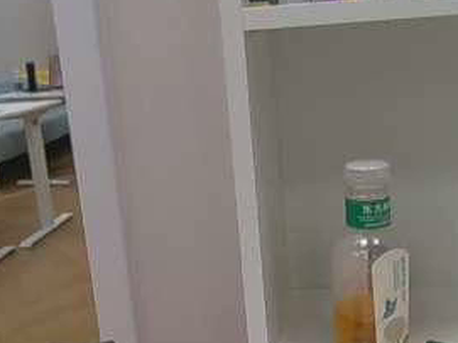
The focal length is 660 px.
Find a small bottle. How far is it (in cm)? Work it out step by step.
Position in the image: (367, 261)
Endpoints: (334, 271), (408, 270)
Span in the image = √((408 − 334)² + (271 − 270)²) = 74 px
Actual span ≈ 6.5 cm
Distance from the camera = focal length × actual span / span in the image = 660 × 6.5 / 74 = 58.0 cm
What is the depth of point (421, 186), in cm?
77.3
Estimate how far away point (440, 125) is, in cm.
75.2
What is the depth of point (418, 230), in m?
0.787
